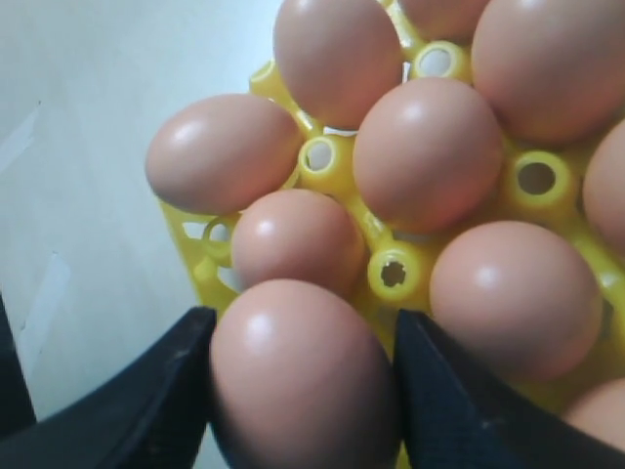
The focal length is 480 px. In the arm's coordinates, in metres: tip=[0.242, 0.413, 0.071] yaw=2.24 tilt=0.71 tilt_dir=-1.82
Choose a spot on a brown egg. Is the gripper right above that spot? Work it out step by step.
Brown egg: at (302, 380)
Going straight down, the gripper lands at: (309, 342)
Offset right in the image ≈ 0.012 m
Offset up in the image ≈ -0.004 m
Image right, in the arm's axes = (cos(yaw), sin(yaw)) = (cos(2.24), sin(2.24)) = (-0.620, 0.784)
Image up, in the arm's axes = (-sin(yaw), cos(yaw)) = (-0.784, -0.620)
Move = offset right × image right + offset up × image up = 0.012 × (-0.620, 0.784) + (-0.004) × (-0.784, -0.620) = (-0.004, 0.012) m
New position = tip + move = (0.242, 0.413) + (-0.004, 0.012) = (0.238, 0.425) m
Distance to move = √((-0.004)² + 0.012²) = 0.013 m
Lined up (within 0.02 m)? 0.013 < 0.02, so yes
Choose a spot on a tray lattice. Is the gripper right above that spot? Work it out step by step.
Tray lattice: at (395, 273)
Going straight down, the gripper lands at: (309, 342)
Offset right in the image ≈ 0.013 m
Offset up in the image ≈ 0.019 m
Image right, in the arm's axes = (cos(yaw), sin(yaw)) = (cos(2.24), sin(2.24)) = (-0.620, 0.784)
Image up, in the arm's axes = (-sin(yaw), cos(yaw)) = (-0.784, -0.620)
Move = offset right × image right + offset up × image up = 0.013 × (-0.620, 0.784) + 0.019 × (-0.784, -0.620) = (-0.023, -0.002) m
New position = tip + move = (0.242, 0.413) + (-0.023, -0.002) = (0.219, 0.411) m
Distance to move = √((-0.023)² + (-0.002)²) = 0.023 m
Lined up (within 0.02 m)? 0.023 ≥ 0.02, so no
